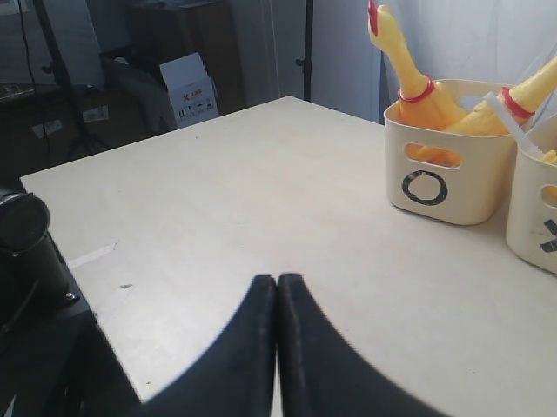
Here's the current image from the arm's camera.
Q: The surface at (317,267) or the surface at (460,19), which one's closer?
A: The surface at (317,267)
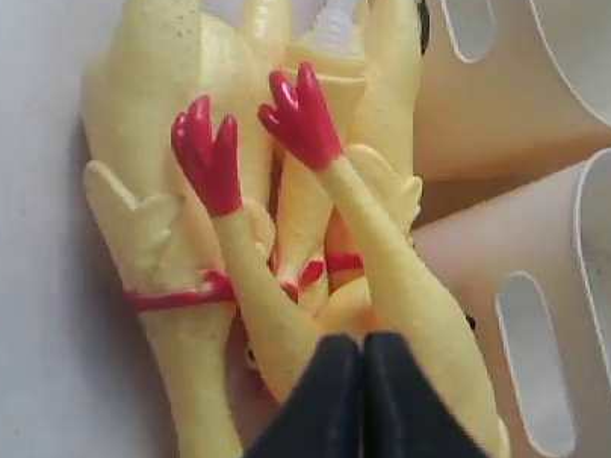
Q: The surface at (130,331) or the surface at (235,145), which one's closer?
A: The surface at (235,145)
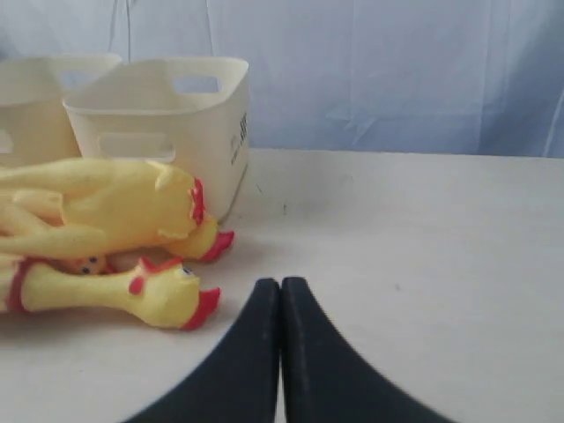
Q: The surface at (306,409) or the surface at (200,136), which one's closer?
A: The surface at (306,409)
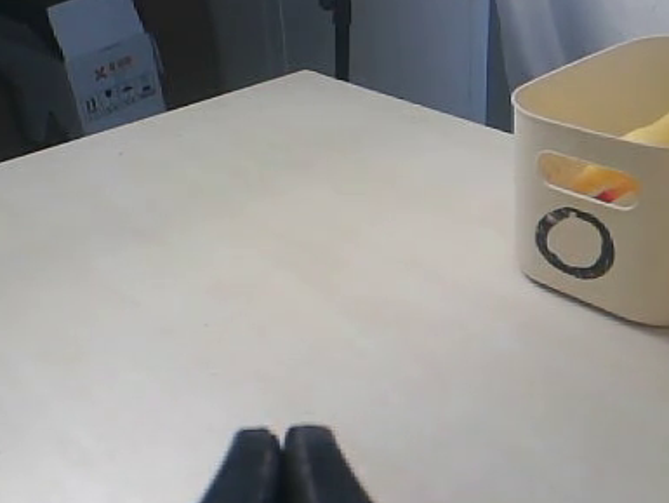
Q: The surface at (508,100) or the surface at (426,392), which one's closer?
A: The surface at (426,392)
